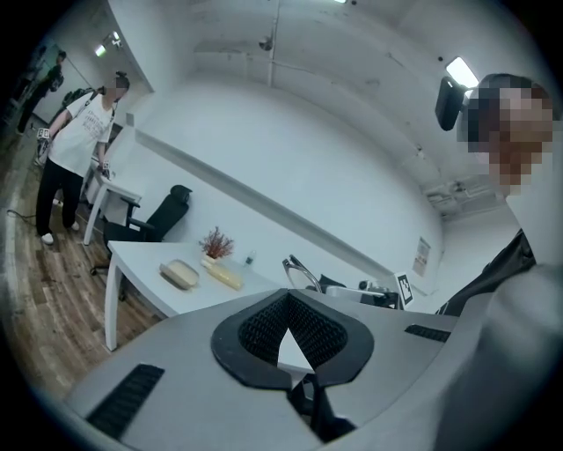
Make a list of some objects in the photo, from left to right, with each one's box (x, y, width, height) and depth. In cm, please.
1. beige plastic container: [160, 260, 40, 30]; 49.8 cm
2. red dried plant: [199, 226, 35, 33]; 78.5 cm
3. yellow bottle: [207, 264, 37, 27]; 74.3 cm

